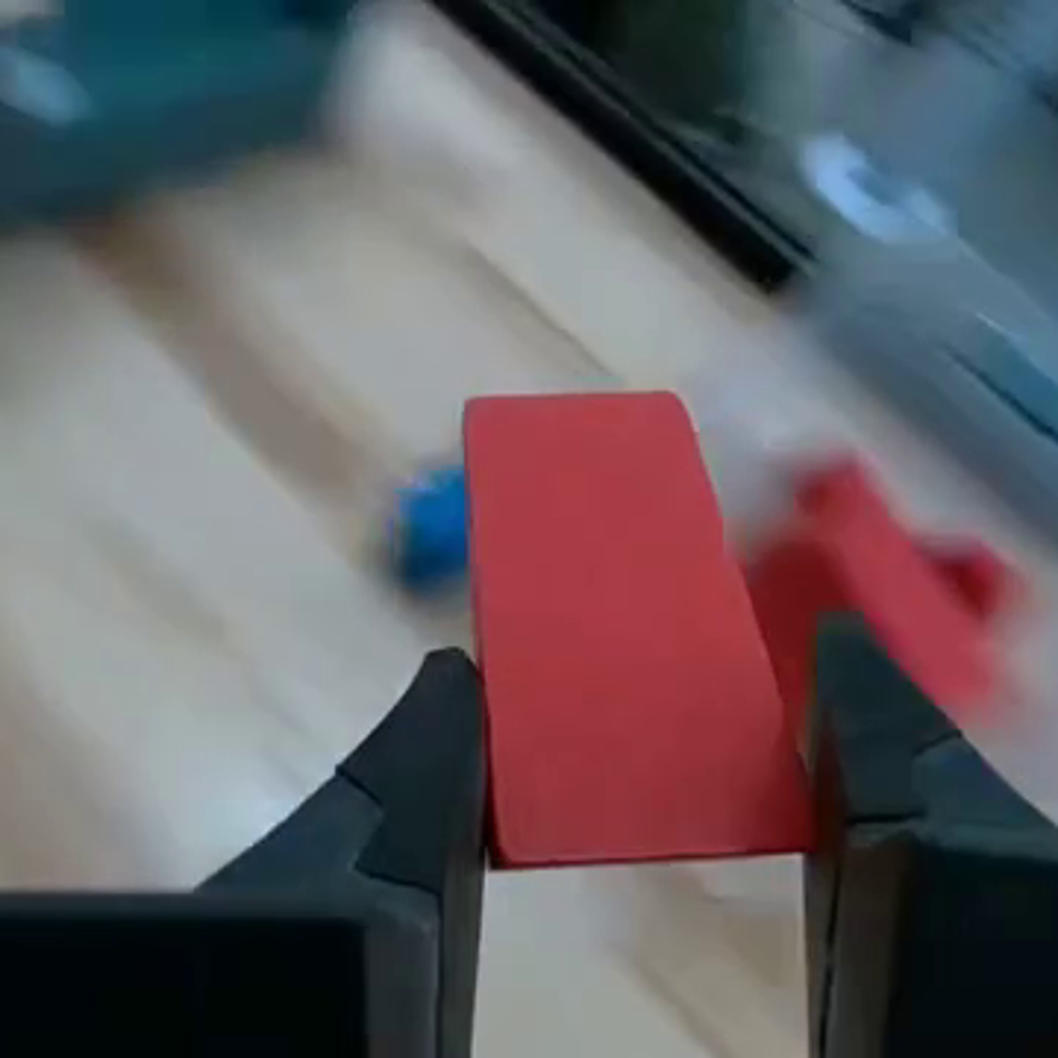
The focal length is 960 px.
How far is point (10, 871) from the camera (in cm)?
22.7
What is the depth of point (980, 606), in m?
0.291
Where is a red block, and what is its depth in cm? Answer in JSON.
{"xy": [648, 768], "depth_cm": 8.8}
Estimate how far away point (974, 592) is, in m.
0.292
